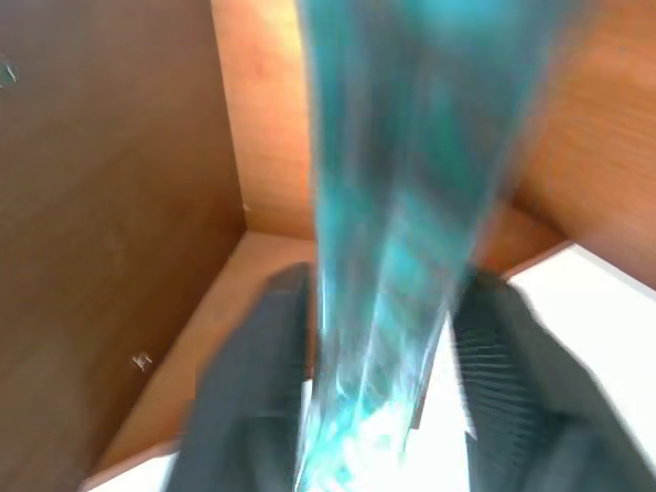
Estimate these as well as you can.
**Compared with the spot at (359, 375), is the spot at (286, 366) closer to the camera? Return a boolean.**
true

**How long would a straight line from the spot at (561, 382) to the spot at (359, 375) be?**
about 0.039 metres

**Is the spot at (561, 382) less than 0.1 metres from the camera? Return a boolean.**
true

**Using depth, how far is the spot at (605, 402) from the spot at (386, 311)?**
about 0.037 metres

**Give the depth of the spot at (386, 311) relative to the camera.**
about 0.079 metres

**Any idea how far the spot at (375, 328) is from the spot at (505, 382)?**
about 0.024 metres

